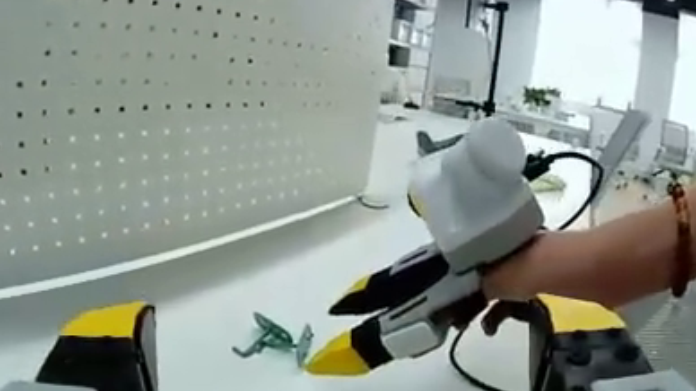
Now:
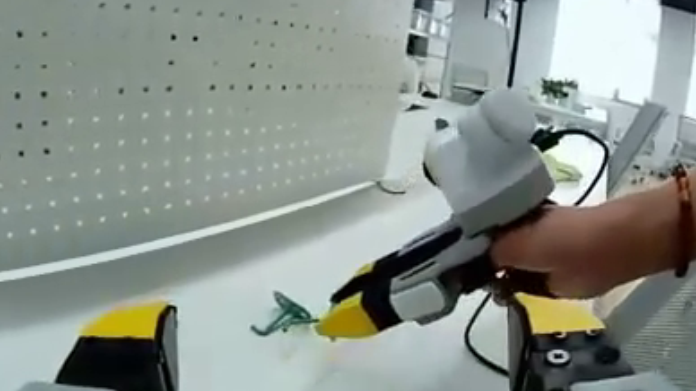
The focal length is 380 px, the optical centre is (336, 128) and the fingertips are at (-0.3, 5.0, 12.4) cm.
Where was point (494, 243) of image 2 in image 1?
[484, 278]
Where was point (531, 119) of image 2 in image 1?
[519, 149]
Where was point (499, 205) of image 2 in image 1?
[488, 242]
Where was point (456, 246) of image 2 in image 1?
[445, 282]
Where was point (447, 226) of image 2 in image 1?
[428, 248]
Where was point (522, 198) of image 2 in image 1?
[512, 235]
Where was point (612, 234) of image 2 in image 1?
[607, 261]
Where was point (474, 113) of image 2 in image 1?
[460, 152]
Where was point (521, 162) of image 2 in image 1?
[509, 199]
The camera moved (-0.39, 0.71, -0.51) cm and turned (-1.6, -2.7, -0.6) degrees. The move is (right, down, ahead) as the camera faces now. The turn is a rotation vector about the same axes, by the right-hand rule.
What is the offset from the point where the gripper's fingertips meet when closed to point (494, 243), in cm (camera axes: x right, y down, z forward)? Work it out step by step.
Same point in image 1: (484, 278)
Lens distortion: too large to triangulate
Depth by eye ≈ 20.2 cm
Right of the camera ≈ 9.3 cm
Down from the camera ≈ 6.7 cm
From the fingertips = (right, down, depth) − fingertips = (9.3, 6.7, 20.2) − (-0.3, 5.0, 12.4) = (9.6, 1.7, 7.8) cm
Between the fingers? no
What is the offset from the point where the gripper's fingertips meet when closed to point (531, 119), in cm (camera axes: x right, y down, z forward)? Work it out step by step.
Same point in image 1: (519, 149)
Lens distortion: too large to triangulate
Depth by eye ≈ 19.8 cm
Right of the camera ≈ 11.3 cm
Down from the camera ≈ -0.6 cm
From the fingertips = (right, down, depth) − fingertips = (11.3, -0.6, 19.8) − (-0.3, 5.0, 12.4) = (11.6, -5.6, 7.4) cm
Between the fingers? no
